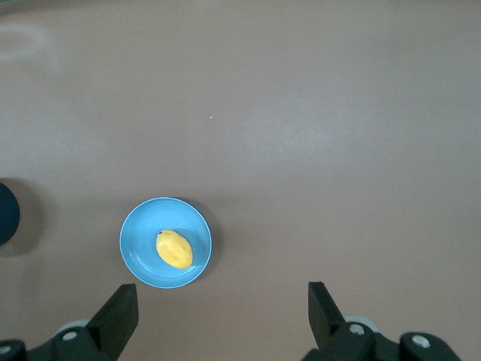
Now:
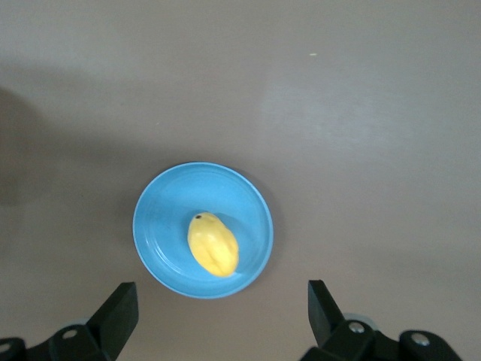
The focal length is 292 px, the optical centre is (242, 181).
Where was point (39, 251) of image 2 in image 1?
[59, 282]
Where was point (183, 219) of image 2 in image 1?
[153, 237]
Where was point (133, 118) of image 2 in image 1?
[108, 179]
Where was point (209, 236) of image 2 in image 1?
[168, 243]
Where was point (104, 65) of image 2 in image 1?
[84, 149]
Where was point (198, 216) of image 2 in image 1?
[160, 232]
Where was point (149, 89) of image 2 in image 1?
[115, 158]
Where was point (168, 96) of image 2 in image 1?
[128, 160]
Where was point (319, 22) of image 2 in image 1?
[210, 99]
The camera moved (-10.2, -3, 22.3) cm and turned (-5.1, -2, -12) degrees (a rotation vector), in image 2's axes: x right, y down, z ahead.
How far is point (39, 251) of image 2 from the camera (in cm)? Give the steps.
Same point in image 1: (59, 282)
Lens distortion: small
Corrected for the turn = (59, 282) rotated by (5.1, 2, 12) degrees = (63, 215)
Disparity in y = 215 - 251 = -36 px
Pixels from centre = 215 - 181 = 34 px
Depth = (focal length · move down - pixels from centre · move ahead) / disparity = (292 · (-3) - 34 · 22.3) / (-36) = (-876 - 758.2) / (-36) = -1634.2 / (-36) = 45.4 cm
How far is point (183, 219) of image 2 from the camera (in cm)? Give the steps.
Same point in image 1: (153, 237)
Lens distortion: small
Corrected for the turn = (153, 237) rotated by (5.1, 2, 12) degrees = (158, 192)
Disparity in y = 192 - 219 = -27 px
Pixels from centre = 192 - 181 = 11 px
Depth = (focal length · move down - pixels from centre · move ahead) / disparity = (292 · (-3) - 11 · 22.3) / (-27) = (-876 - 245.3) / (-27) = -1121.3 / (-27) = 41.5 cm
